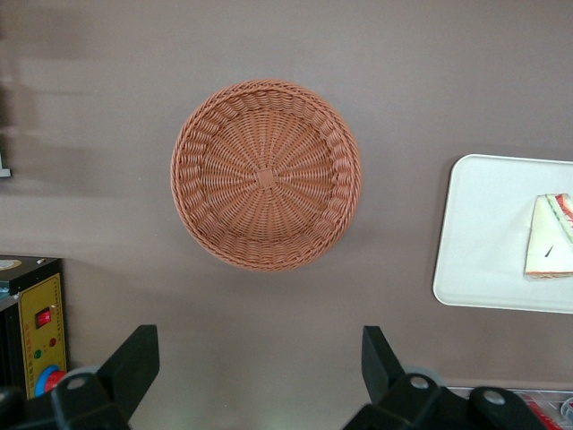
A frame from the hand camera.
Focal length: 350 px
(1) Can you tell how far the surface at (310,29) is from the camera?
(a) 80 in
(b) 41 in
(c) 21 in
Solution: (c)
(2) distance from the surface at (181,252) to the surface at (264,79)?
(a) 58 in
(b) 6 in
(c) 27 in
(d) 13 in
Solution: (d)
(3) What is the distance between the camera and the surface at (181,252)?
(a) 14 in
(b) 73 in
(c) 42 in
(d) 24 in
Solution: (d)
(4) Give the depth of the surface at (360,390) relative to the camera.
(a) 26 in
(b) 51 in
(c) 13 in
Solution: (a)
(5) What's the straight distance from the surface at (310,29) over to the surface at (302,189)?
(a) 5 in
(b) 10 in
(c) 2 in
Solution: (b)
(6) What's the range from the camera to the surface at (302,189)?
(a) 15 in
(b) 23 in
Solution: (b)
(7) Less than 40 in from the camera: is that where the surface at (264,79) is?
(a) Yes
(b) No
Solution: (a)
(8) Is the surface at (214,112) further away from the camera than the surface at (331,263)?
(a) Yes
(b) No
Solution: (b)
